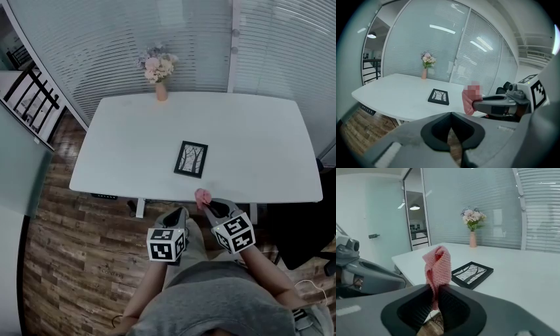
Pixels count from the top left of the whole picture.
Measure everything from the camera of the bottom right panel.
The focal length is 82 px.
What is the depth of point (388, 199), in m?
1.584
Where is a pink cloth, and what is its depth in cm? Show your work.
Pixel: (438, 264)
Opposite edges: (426, 279), (451, 276)
Size in the image = sqrt((451 - 426)^2 + (279 - 276)^2) = 25 px
Physical size: about 3.4 cm
Depth = focal length * physical size / size in the image = 82 * 3.4 / 25 = 11.2 cm
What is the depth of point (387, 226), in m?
1.622
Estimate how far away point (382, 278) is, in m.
0.102
